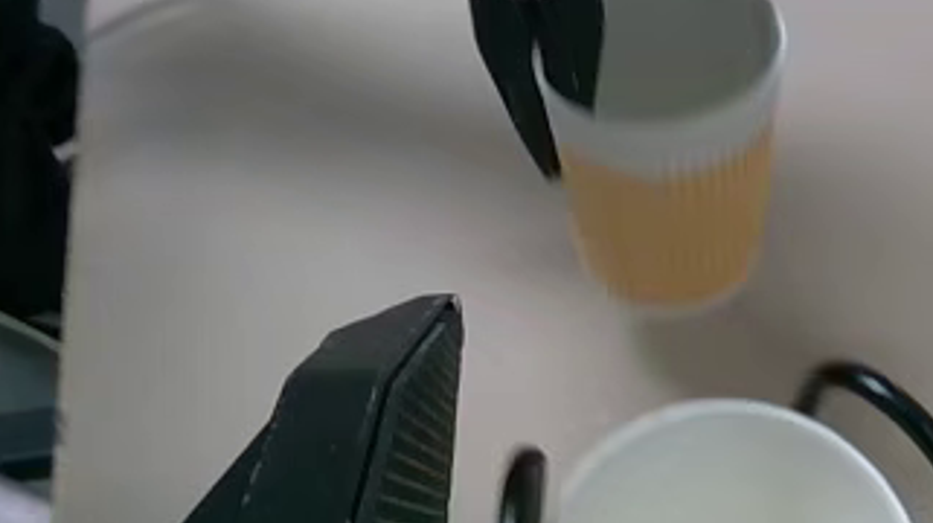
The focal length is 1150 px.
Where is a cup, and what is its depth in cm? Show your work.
Pixel: (669, 152)
Endpoints: (551, 118), (770, 142)
Size in the image = √((770 - 551)² + (142 - 118)²) = 220 px
True size ≈ 5.9 cm
Depth = focal length · true size / size in the image = 1150 · 5.9 / 220 = 30.8 cm
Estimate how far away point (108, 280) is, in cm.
37.8
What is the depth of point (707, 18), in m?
0.327
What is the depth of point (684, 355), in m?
0.365
